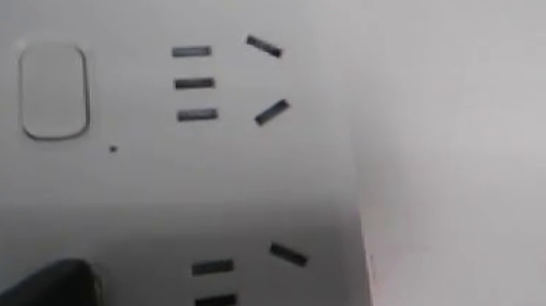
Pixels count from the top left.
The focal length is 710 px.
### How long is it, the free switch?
1.7 centimetres

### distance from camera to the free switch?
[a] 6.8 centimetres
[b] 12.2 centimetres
b

